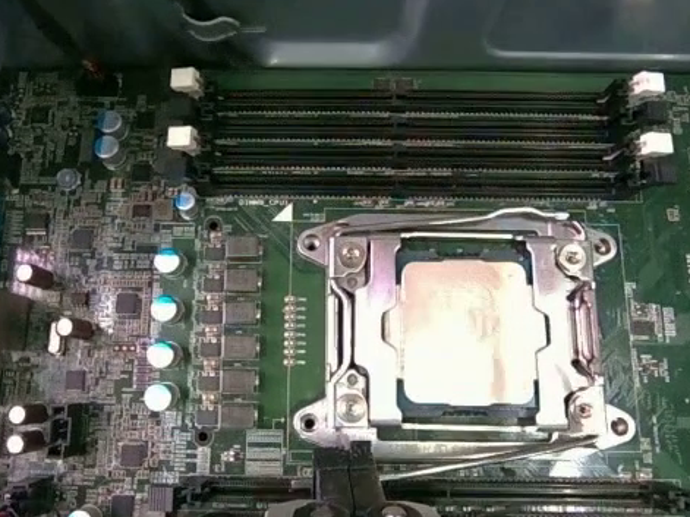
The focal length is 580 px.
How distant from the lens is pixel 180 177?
17.1cm

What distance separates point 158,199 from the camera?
18.7 centimetres

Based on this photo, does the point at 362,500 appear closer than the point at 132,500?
Yes

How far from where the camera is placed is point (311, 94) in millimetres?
195

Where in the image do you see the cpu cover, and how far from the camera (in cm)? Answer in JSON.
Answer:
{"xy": [575, 331], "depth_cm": 18.1}

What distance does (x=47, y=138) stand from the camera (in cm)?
19.1

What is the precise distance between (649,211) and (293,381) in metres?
0.129

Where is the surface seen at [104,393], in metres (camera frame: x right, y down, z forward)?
(-0.074, 0.042, 0.175)

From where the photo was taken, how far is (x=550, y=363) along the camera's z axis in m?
0.178

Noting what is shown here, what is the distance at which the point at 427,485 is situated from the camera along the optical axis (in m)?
0.173

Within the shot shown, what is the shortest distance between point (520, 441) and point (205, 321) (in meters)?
0.102

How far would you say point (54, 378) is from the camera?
175 millimetres

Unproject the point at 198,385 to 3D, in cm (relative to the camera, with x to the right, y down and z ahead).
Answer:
(-4.5, 3.9, 17.6)

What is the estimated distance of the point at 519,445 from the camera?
177 millimetres

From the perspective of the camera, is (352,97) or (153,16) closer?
(153,16)

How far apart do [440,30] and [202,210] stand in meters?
0.095

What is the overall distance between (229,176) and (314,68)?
0.051 metres

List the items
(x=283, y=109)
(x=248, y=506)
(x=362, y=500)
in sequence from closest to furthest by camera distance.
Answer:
(x=362, y=500) < (x=248, y=506) < (x=283, y=109)
